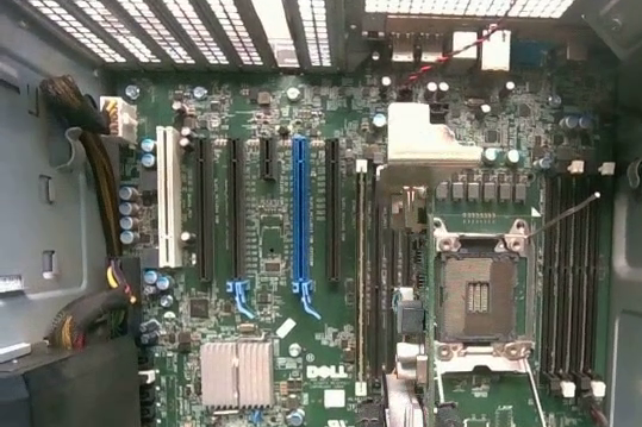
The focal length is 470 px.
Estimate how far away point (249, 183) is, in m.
0.299
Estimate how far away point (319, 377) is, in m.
0.310
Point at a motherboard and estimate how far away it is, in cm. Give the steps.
Pixel: (284, 264)
Edge pixels: (144, 289), (607, 272)
Size in the image = √((607 - 144)² + (289 - 272)²) = 463 px
Physical size ≈ 30.1 cm
Distance from the camera = focal length · physical size / size in the image = 470 · 30.1 / 463 = 30.6 cm
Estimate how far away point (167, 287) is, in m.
0.294
